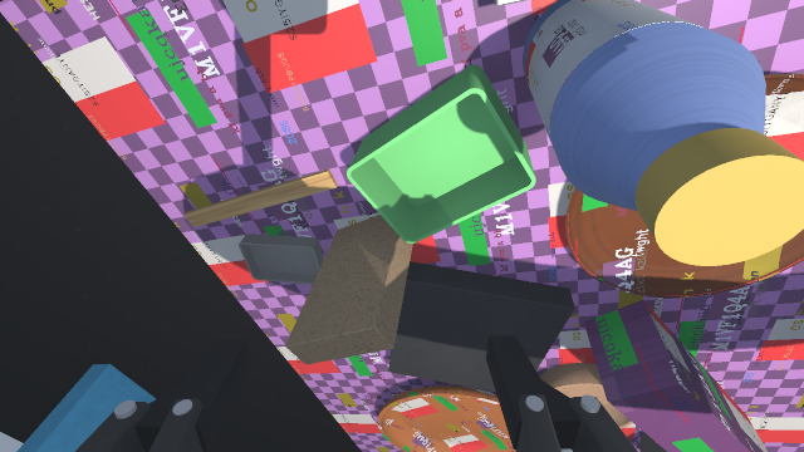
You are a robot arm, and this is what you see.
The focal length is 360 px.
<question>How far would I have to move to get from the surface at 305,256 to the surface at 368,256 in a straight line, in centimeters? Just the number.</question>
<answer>10</answer>
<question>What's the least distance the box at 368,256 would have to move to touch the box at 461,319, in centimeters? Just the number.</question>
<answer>3</answer>
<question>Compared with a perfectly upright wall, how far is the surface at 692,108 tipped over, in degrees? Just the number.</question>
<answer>27</answer>
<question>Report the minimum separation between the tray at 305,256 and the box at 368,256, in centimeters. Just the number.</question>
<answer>2</answer>
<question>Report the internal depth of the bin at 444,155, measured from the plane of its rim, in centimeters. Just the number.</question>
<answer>4</answer>
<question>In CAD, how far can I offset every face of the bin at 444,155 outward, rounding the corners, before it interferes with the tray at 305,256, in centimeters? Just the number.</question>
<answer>9</answer>
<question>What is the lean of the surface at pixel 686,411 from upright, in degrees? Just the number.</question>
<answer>90</answer>
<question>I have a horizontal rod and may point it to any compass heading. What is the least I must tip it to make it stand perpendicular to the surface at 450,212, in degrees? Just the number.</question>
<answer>0</answer>
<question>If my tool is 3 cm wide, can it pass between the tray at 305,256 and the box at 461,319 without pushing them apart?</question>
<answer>yes</answer>
